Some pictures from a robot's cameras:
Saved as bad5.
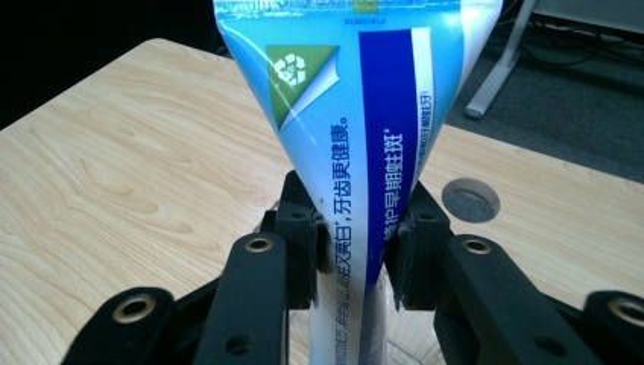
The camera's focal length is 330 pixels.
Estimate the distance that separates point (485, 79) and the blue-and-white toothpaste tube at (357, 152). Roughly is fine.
151 cm.

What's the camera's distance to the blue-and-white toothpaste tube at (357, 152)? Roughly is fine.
7 cm.

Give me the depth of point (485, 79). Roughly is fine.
136 cm.

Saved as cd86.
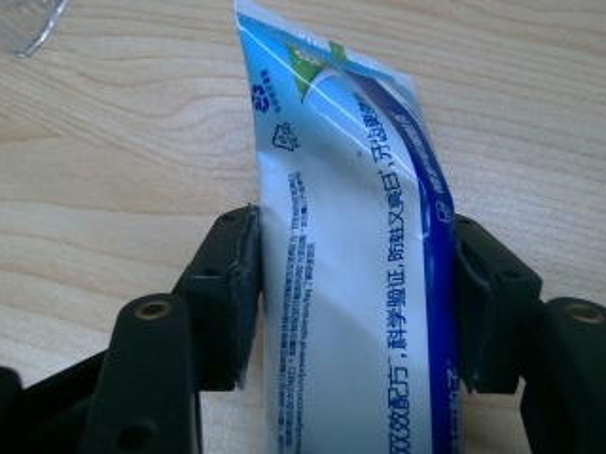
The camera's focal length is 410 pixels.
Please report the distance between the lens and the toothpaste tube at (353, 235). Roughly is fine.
7 cm.

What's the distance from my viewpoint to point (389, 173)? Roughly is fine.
7 cm.

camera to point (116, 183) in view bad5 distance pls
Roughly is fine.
35 cm.

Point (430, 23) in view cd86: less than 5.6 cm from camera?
No.

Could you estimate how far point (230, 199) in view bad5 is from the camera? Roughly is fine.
32 cm.

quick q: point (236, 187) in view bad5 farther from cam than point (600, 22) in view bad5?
No.

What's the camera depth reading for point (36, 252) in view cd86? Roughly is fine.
12 cm.

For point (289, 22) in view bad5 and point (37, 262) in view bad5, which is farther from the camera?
Point (37, 262) in view bad5.

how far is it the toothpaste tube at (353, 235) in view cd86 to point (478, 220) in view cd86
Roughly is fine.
6 cm.

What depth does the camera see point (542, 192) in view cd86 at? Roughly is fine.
11 cm.

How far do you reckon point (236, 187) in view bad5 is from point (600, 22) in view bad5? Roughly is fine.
143 cm.

